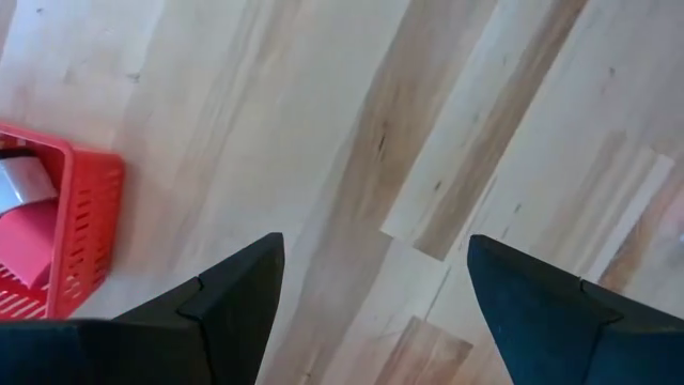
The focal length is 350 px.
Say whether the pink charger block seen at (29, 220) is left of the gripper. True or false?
True.
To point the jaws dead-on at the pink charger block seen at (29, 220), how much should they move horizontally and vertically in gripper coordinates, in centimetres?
Left by 19.8 cm / down by 2.9 cm.
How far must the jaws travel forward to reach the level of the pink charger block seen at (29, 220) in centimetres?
8.9 cm.
